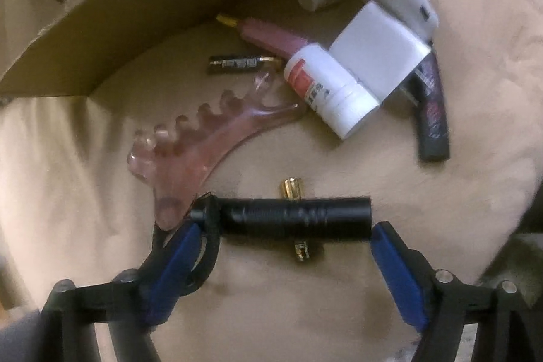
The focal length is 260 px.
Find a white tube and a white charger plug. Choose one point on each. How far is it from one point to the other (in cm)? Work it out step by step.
White tube: pixel (330, 91), depth ≈ 11.1 cm
White charger plug: pixel (380, 54), depth ≈ 10.9 cm
Difference across the image ≈ 3.2 cm
Depth difference = 11.1 - 10.9 = 0.2 cm
Straight-line distance = sqrt(difference across the image^2 + depth difference^2) = sqrt(3.2^2 + 0.2^2) = 3.2 cm
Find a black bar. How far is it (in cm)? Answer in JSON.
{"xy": [431, 116], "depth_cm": 12.0}
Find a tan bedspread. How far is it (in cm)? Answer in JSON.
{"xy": [496, 120], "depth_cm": 13.1}
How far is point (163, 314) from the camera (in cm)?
6.2
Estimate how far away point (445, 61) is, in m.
0.137
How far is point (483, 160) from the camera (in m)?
0.128
